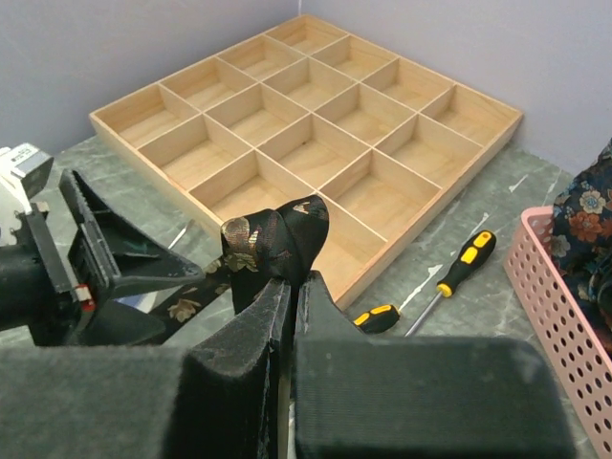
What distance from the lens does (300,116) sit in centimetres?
61.3

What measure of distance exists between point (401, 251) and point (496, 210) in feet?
0.52

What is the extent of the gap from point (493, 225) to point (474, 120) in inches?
7.98

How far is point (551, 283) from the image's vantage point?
1.303 ft

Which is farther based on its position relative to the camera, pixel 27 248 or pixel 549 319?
pixel 549 319

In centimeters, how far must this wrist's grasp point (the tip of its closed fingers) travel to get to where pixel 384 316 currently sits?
29.5

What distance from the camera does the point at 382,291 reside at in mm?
469

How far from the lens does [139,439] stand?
0.03m

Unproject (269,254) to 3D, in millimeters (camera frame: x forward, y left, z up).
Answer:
(124, 11, -7)

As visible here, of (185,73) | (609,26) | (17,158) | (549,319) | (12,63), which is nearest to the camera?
(17,158)

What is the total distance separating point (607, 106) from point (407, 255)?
32.9cm

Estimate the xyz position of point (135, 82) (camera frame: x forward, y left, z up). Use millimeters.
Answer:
(658, 269, 232)

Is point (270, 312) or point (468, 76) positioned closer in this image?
point (270, 312)

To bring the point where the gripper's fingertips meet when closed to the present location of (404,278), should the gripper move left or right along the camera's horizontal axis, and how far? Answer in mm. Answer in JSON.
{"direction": "right", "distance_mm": 117}

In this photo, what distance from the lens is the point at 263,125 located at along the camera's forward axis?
638 mm

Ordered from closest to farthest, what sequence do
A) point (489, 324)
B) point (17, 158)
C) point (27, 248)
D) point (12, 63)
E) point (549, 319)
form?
point (27, 248) < point (17, 158) < point (549, 319) < point (489, 324) < point (12, 63)

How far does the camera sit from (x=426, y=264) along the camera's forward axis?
492mm

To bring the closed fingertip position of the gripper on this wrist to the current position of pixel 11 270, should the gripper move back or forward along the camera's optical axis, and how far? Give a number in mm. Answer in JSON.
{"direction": "forward", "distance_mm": 115}

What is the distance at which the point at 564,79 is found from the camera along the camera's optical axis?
0.54m

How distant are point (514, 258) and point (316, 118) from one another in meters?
0.32

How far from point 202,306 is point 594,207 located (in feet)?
1.40

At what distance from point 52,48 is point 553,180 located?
71.1 centimetres

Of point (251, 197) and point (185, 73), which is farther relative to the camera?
point (185, 73)

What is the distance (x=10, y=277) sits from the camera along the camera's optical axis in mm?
262

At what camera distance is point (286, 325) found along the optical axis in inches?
3.90

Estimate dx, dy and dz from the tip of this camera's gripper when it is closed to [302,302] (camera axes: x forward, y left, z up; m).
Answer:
(-0.040, -0.001, -0.001)

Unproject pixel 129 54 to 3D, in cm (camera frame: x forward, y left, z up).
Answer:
(62.7, 26.6, 26.3)
